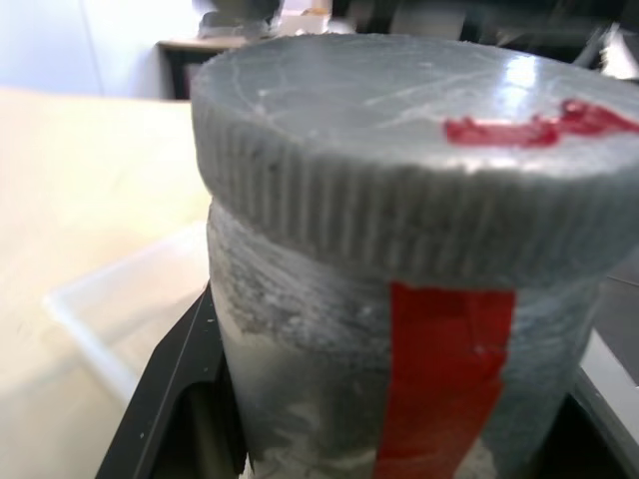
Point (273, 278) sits 6cm from the camera.
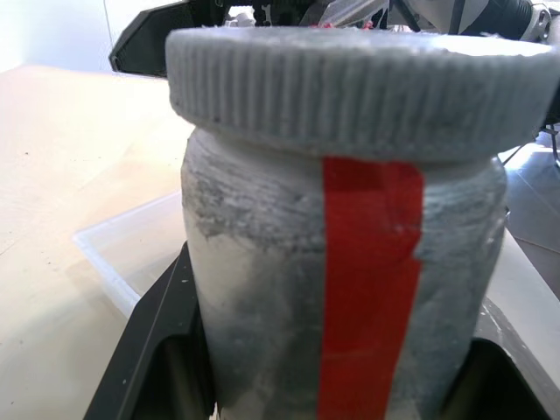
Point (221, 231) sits 6cm from the camera.
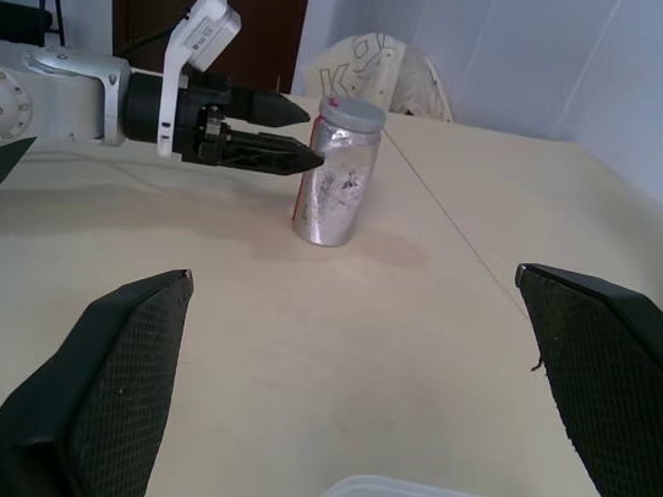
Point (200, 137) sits 32cm from the camera.
